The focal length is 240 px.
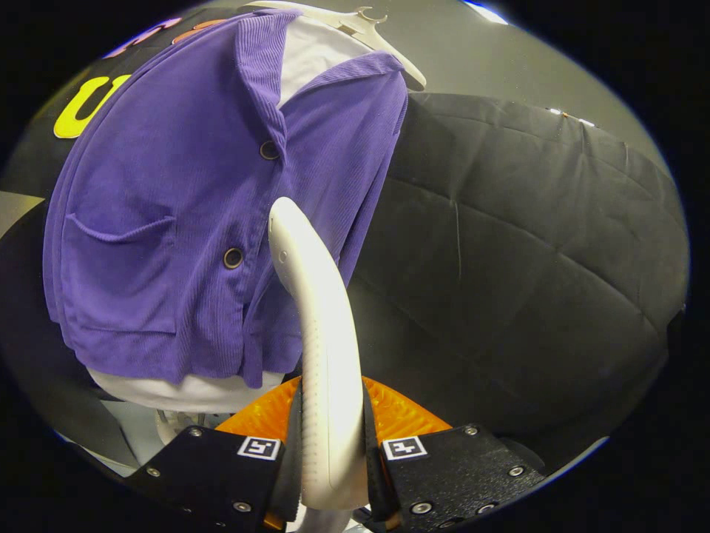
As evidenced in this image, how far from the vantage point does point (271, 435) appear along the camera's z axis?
0.224 ft

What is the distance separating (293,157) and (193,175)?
90mm

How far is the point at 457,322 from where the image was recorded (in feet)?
1.794

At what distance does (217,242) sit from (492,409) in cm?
66.5

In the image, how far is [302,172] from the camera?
20.3cm

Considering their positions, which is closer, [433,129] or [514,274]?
[514,274]

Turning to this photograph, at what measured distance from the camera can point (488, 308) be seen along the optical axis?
1.649 ft

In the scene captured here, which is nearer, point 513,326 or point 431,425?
point 431,425

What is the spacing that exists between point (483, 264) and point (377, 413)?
21.43 inches

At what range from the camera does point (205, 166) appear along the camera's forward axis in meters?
0.152

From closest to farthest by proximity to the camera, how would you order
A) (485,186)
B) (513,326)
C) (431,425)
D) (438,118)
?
(431,425) → (513,326) → (485,186) → (438,118)

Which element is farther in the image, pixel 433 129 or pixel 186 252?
pixel 433 129

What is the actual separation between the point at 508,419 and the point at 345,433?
59.8 centimetres

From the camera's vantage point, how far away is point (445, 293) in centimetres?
58.7

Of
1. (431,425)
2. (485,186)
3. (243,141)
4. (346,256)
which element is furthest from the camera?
(485,186)

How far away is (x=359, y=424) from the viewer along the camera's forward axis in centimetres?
8.3

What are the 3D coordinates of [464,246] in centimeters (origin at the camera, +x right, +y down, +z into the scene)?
(28.3, -6.0, 57.9)

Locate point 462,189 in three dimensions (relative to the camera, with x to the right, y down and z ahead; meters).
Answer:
(0.308, -0.248, 0.609)

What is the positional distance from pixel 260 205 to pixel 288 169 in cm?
4.4

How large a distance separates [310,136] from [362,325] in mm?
641

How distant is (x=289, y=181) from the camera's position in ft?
0.640

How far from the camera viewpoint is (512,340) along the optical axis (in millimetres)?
443

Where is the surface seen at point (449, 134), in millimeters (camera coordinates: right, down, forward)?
(334, -518, 670)
